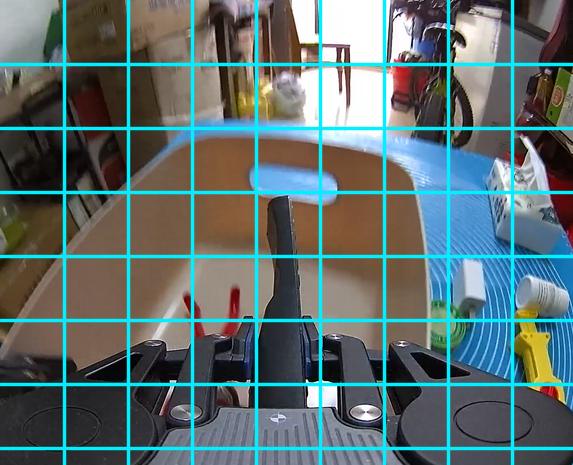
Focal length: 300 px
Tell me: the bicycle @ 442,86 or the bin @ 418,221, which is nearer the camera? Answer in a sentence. The bin is closer to the camera.
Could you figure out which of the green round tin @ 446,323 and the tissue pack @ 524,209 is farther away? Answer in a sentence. The tissue pack is farther.
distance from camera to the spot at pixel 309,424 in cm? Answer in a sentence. I'd say 5.2 cm.
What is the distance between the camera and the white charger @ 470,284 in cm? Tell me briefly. 23.5 cm from the camera.
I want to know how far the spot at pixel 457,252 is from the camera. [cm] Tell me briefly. Roughly 30.9 cm.
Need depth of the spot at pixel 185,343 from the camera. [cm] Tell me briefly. 23.6 cm or so.
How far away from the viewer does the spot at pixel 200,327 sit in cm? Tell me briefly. Depth: 24.5 cm.
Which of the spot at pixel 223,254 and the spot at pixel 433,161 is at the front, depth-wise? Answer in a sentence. The spot at pixel 223,254 is closer to the camera.
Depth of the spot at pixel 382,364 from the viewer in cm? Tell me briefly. Close to 8.4 cm.
